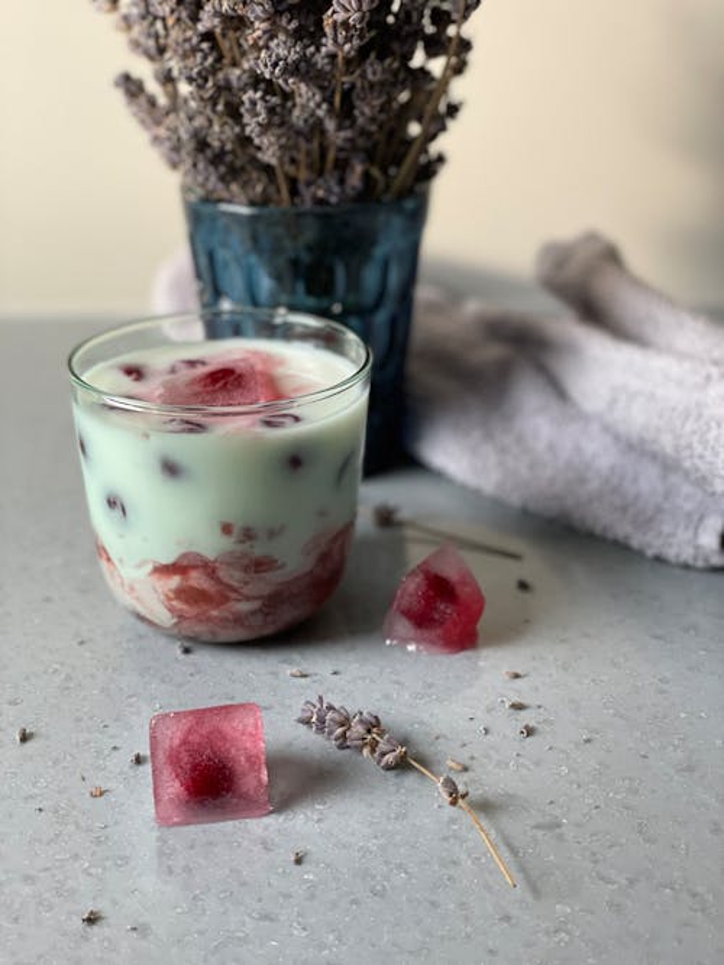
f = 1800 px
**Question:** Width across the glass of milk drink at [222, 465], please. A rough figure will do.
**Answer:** 8 cm, roughly.

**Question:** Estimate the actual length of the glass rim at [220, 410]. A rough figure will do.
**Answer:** It's about 8 cm long.

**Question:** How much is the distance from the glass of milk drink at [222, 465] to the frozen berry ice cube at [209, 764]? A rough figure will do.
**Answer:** About 8 cm.

